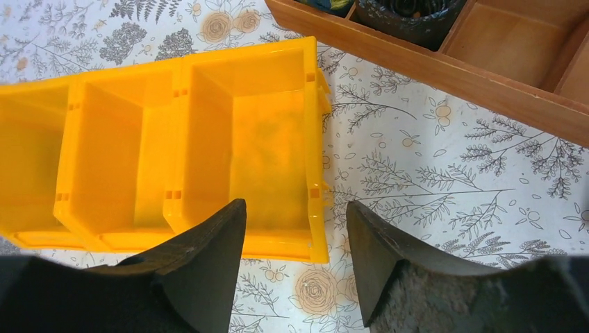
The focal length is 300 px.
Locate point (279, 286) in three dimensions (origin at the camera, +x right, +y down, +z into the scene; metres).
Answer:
(-0.017, 0.113, 0.289)

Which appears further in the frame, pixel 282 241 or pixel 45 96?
pixel 45 96

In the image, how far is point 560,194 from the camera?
0.786ft

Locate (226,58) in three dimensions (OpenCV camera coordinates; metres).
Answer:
(-0.060, -0.094, 0.253)

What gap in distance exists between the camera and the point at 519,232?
243 mm

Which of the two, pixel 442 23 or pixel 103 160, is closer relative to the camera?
pixel 442 23

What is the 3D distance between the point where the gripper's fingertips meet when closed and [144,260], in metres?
0.084

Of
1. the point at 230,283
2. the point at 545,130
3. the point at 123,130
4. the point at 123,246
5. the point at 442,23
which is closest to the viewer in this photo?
the point at 230,283

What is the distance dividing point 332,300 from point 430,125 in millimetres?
184

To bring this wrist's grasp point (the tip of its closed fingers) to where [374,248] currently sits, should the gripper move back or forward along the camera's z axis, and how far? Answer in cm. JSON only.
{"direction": "back", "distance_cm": 5.5}

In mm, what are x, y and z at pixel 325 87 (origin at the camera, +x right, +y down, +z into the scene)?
(25, -74, 269)

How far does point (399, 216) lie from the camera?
0.886ft

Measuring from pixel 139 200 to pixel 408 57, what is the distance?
319mm

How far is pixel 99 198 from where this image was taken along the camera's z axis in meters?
0.301

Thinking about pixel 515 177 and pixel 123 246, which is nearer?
pixel 515 177

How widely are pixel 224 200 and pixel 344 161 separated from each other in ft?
0.417

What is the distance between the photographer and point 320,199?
0.715 feet

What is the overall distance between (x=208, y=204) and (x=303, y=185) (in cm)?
9.1

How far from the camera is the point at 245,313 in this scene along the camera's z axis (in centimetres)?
29.4

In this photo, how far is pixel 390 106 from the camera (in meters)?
0.286

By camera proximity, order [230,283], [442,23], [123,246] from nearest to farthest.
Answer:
[230,283], [442,23], [123,246]

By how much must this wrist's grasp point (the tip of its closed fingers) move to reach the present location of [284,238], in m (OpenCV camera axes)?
(-0.010, 0.038, 0.100)

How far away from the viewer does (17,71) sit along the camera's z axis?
1.436 feet

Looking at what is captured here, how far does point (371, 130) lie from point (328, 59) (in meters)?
0.089

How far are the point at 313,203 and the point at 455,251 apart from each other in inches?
5.40

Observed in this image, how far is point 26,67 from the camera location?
0.433 metres

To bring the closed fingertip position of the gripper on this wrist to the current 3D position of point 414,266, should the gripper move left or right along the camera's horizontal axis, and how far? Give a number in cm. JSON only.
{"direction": "right", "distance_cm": 2.7}
